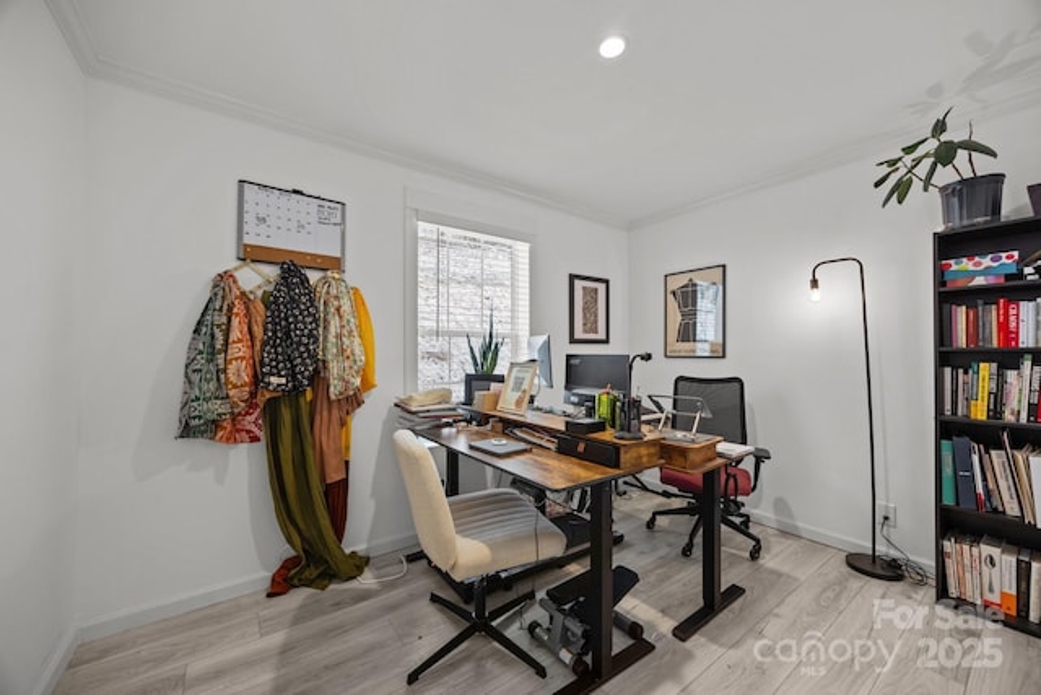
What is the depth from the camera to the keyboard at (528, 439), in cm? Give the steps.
Opposite edges: (505, 430), (556, 444)
Physical size across the view ≈ 26.4 cm
Apparent size = √((556 − 505)² + (444 − 430)²) = 53 px
Focal length ≈ 420 px
Distance from the camera = focal length × physical size / apparent size = 420 × 26.4 / 53 = 209.2 cm
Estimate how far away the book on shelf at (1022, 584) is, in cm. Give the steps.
Opposite edges: (1024, 549), (1023, 619)
Physical size across the view ≈ 31.4 cm
Apparent size = √((1024 − 1023)² + (619 − 549)²) = 70 px
Distance from the camera = focal length × physical size / apparent size = 420 × 31.4 / 70 = 188.4 cm
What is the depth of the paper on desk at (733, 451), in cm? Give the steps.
Opposite edges: (716, 445), (753, 452)
Physical size across the view ≈ 18.3 cm
Apparent size = √((753 − 716)² + (452 − 445)²) = 38 px
Distance from the camera = focal length × physical size / apparent size = 420 × 18.3 / 38 = 202.3 cm
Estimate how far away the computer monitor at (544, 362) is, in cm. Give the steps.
Opposite edges: (538, 334), (541, 387)
Physical size across the view ≈ 35.2 cm
Apparent size = √((541 − 538)² + (387 − 334)²) = 53 px
Distance from the camera = focal length × physical size / apparent size = 420 × 35.2 / 53 = 278.9 cm
